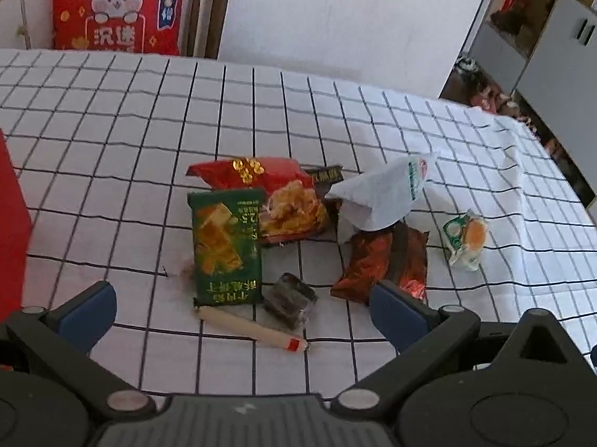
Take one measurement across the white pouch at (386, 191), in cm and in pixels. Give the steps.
True size ≈ 4.7 cm
Endpoints: (376, 167), (398, 221)
Size in pixels = sqrt((398 - 376)^2 + (221 - 167)^2) = 58 px
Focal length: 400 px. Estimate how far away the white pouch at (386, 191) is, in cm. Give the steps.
Depth = focal length * true size / size in pixels = 400 * 4.7 / 58 = 32.4 cm
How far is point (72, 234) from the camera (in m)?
0.30
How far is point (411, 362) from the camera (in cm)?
7.0
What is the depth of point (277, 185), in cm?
29.4
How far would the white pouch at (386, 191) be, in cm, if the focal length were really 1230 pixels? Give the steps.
Depth = focal length * true size / size in pixels = 1230 * 4.7 / 58 = 99.7 cm
